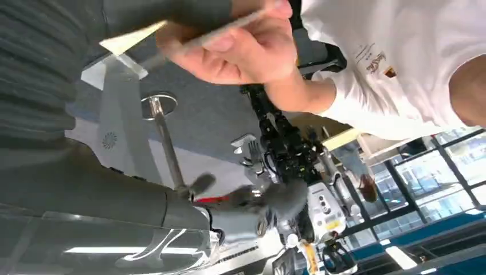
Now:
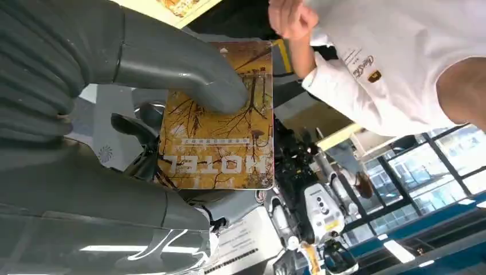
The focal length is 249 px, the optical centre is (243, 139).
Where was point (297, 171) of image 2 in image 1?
[301, 169]
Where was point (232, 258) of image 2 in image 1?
[232, 254]
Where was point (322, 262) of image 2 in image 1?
[321, 263]
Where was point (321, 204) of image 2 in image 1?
[323, 204]
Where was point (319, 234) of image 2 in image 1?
[319, 233]
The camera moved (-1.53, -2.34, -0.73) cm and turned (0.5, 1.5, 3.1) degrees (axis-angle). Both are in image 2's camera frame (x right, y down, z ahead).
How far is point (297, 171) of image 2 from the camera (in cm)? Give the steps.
Same point in image 1: (301, 169)
Lens distortion: small
Corrected for the turn = (301, 169) rotated by (-0.5, -1.5, -3.1) degrees = (296, 168)
Shift in y = 168 - 171 = -3 px, too small to triangulate
Depth by eye ≈ 191.0 cm
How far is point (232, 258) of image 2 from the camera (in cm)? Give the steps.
Same point in image 1: (232, 254)
Lens distortion: small
Corrected for the turn = (232, 254) rotated by (-0.5, -1.5, -3.1) degrees = (232, 257)
Shift in y = 257 - 258 = -1 px, too small to triangulate
Depth by eye ≈ 740.6 cm
